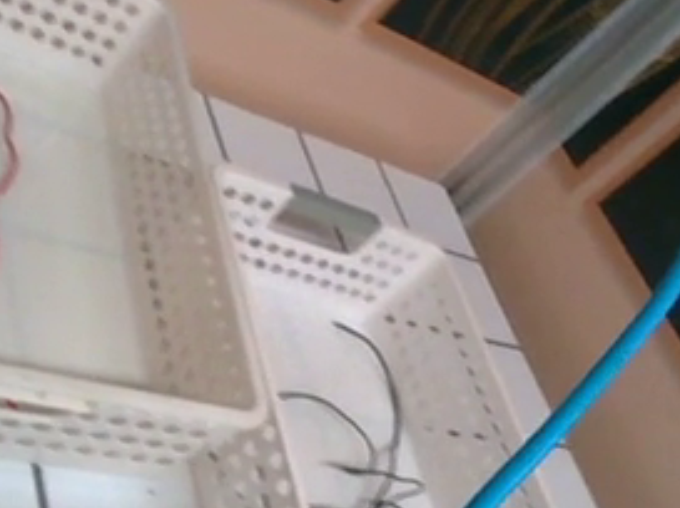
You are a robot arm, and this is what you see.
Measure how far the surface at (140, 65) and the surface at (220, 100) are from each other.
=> Roughly 15 centimeters.
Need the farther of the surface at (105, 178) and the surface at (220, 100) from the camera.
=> The surface at (220, 100).
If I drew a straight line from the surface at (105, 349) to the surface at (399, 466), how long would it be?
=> Roughly 22 centimeters.
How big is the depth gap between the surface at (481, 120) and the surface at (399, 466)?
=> Roughly 32 centimeters.
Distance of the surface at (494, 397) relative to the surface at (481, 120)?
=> Roughly 40 centimeters.
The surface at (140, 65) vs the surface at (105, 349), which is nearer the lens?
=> The surface at (105, 349).
